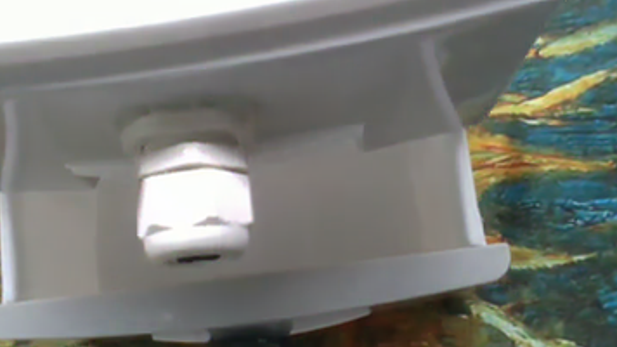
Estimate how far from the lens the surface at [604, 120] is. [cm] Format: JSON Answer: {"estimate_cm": 34.5}
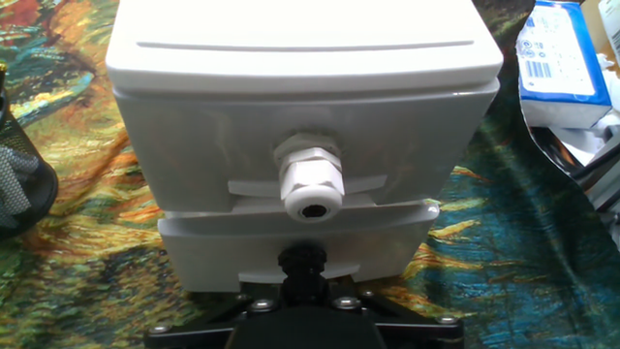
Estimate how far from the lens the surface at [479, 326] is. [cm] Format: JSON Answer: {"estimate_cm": 31.1}
